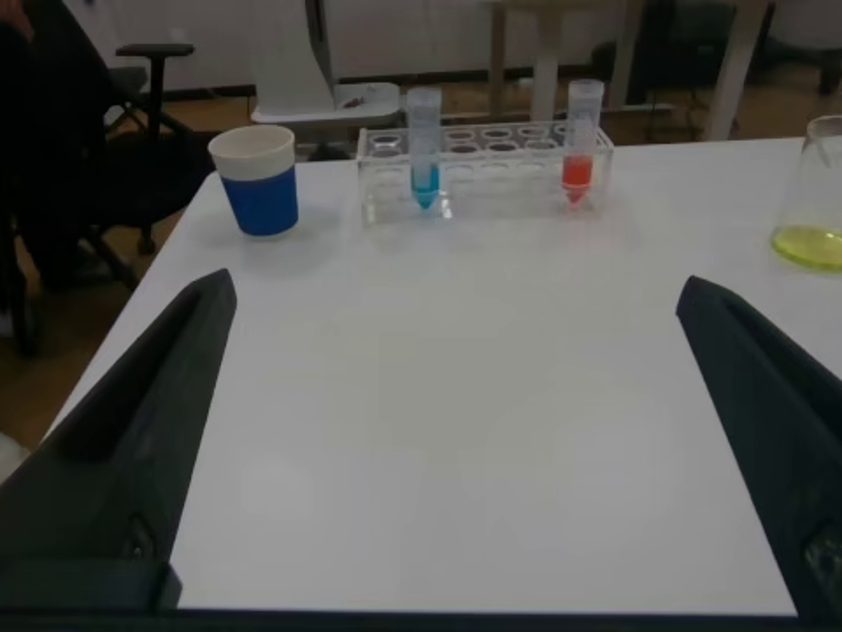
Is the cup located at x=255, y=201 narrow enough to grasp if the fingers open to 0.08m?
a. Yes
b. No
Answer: a
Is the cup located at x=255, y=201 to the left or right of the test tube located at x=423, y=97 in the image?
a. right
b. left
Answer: b
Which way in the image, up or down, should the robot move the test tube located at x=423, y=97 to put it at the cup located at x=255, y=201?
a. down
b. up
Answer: a
